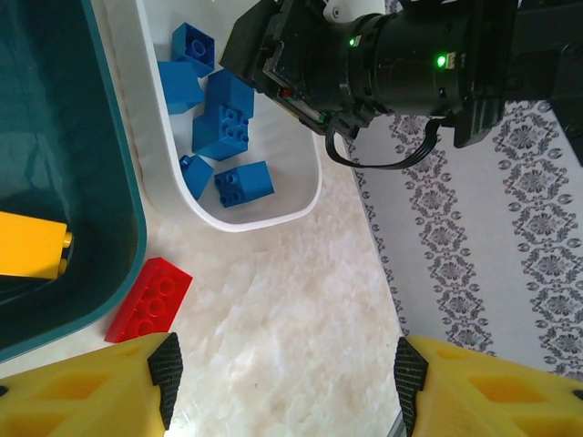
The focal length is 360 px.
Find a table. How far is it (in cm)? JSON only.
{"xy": [291, 309], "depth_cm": 38.5}
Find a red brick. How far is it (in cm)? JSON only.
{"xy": [150, 299], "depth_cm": 24.9}
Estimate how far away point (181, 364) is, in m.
0.096
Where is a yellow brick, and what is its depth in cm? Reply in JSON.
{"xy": [33, 244], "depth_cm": 19.0}
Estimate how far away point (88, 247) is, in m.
0.232
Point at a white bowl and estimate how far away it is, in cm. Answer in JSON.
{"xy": [273, 214], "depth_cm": 30.8}
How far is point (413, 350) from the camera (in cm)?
8.2
